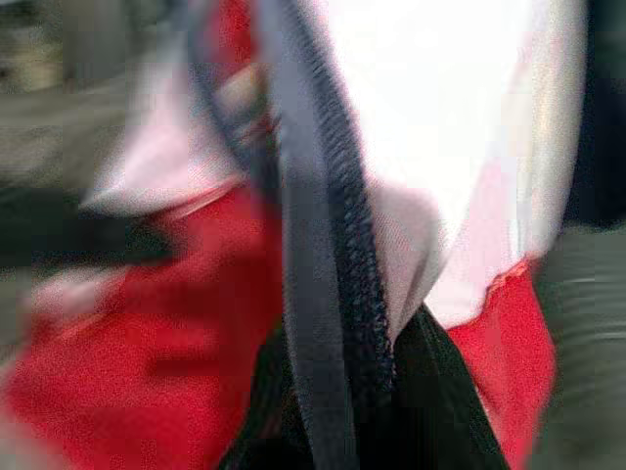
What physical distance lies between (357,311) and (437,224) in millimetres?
26

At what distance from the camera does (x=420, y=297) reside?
71mm

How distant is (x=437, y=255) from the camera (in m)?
0.073

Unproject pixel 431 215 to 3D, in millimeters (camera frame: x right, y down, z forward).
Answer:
(22, -3, 76)

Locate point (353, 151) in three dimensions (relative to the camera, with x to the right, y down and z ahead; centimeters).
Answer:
(0.7, -1.4, 6.8)

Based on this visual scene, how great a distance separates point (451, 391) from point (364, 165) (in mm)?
39

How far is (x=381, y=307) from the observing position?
2.51 inches

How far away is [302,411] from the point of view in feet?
0.189

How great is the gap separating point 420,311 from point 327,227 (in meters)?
0.023

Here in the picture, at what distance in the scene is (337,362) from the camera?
0.060 metres

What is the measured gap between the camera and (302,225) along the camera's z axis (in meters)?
0.066

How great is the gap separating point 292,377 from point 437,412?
22mm

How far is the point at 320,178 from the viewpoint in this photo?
0.067m

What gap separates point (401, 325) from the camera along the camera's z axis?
6.8 centimetres

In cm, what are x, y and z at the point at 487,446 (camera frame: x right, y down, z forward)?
(2.6, 3.2, 5.9)

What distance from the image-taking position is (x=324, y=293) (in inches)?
2.49

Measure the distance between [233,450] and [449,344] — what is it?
3.9 cm
